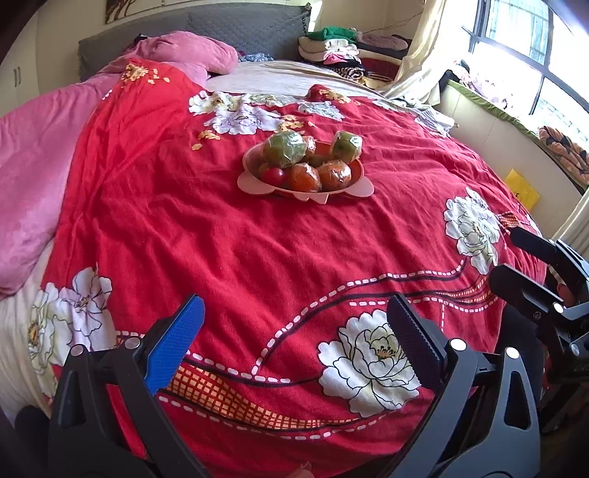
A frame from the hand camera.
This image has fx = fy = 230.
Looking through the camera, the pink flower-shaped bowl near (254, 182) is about 0.244 m away.
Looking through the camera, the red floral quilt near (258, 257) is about 0.198 m away.
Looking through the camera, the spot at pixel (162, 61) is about 0.538 m away.
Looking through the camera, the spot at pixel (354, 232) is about 0.227 m away.
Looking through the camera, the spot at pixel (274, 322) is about 0.160 m away.
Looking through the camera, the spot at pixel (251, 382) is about 0.125 m away.
